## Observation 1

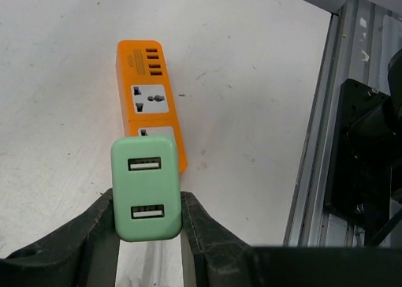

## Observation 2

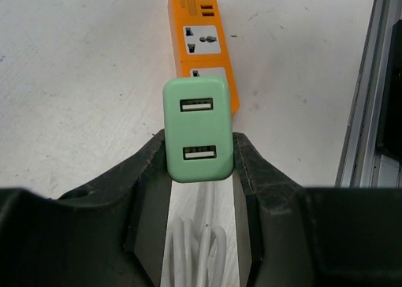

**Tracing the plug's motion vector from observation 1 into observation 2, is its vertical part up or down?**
up

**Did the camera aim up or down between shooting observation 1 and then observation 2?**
down

